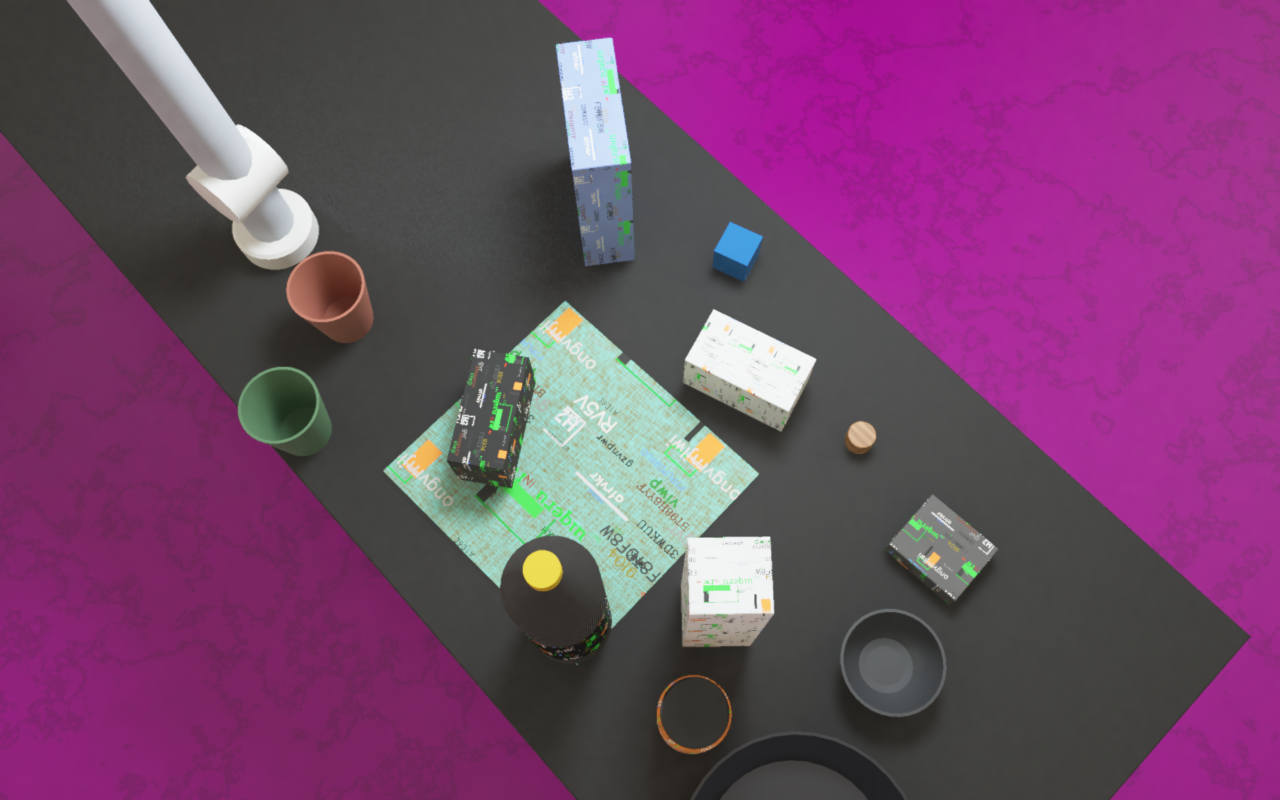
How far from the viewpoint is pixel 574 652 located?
103.1cm

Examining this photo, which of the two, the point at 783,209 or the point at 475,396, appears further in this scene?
the point at 783,209

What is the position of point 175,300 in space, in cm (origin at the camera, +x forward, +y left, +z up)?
(127.1, 55.5, 11.9)

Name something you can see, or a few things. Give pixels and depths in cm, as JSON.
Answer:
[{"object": "cube", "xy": [737, 251], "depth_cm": 123.5}, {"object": "box", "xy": [598, 149], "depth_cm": 108.2}]

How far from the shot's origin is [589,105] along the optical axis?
109.9 centimetres

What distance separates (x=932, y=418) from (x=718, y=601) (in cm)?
43.2

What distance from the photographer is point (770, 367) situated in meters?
1.156

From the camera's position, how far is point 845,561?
1.157m

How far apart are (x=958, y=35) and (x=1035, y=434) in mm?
848

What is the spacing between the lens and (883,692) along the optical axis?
110.6 centimetres

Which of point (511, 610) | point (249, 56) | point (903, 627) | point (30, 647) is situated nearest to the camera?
point (511, 610)

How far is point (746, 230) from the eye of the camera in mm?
1244

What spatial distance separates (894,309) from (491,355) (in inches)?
40.27

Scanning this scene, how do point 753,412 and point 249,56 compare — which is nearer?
point 753,412

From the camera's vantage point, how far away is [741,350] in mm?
1163

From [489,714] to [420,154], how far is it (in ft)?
2.983

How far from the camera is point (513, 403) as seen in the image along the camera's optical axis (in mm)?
1139

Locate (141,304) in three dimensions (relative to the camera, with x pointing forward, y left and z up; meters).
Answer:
(1.979, 0.927, 0.178)
